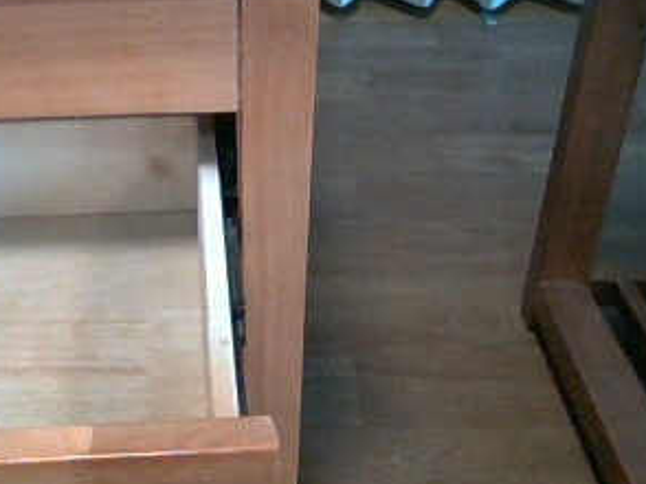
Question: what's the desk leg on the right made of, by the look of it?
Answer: brown wood

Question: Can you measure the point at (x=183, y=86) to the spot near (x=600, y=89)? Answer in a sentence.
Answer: It's about 482 mm.

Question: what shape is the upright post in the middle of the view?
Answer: It's a long, straight, flat-faced rectangular post.

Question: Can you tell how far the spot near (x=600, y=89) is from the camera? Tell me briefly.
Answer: Close to 782 mm.

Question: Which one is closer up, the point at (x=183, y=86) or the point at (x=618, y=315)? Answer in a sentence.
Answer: The point at (x=183, y=86) is nearer.

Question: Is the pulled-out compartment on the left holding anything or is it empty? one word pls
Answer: Empty

